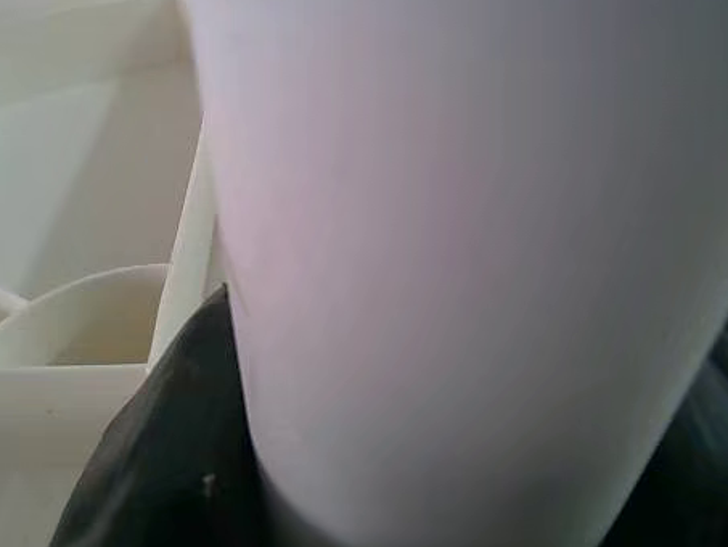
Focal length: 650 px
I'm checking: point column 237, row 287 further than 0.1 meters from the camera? no
